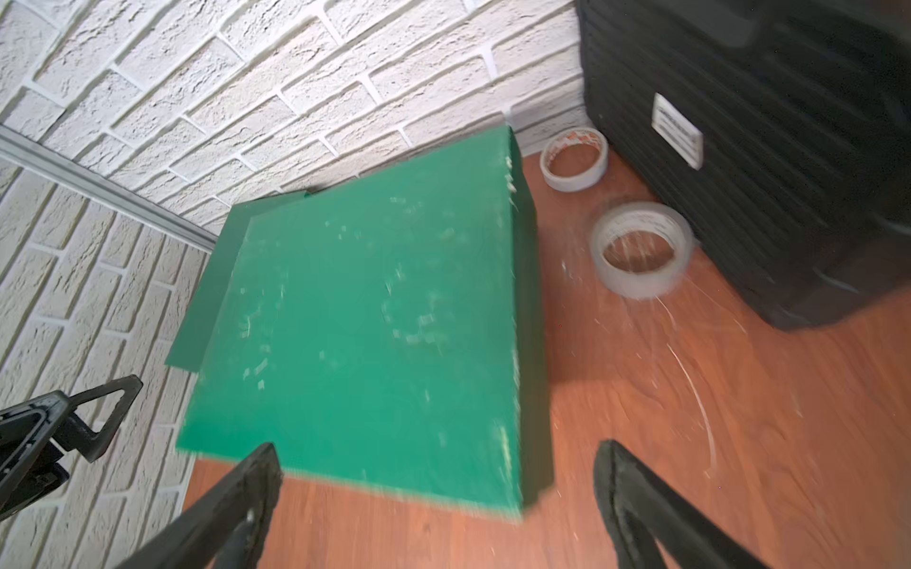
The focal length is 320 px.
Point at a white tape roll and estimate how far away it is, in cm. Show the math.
Pixel: (643, 216)
Endpoints: (628, 204), (658, 295)
Apparent size = √((658 - 628)² + (295 - 204)²) = 96 px
Real size ≈ 10.5 cm
Depth = focal length × real size / apparent size = 320 × 10.5 / 96 = 35.0 cm
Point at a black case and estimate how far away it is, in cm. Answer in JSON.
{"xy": [789, 78], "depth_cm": 17.4}
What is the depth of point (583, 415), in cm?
36.4
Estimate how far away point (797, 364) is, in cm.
29.9
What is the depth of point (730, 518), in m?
0.284
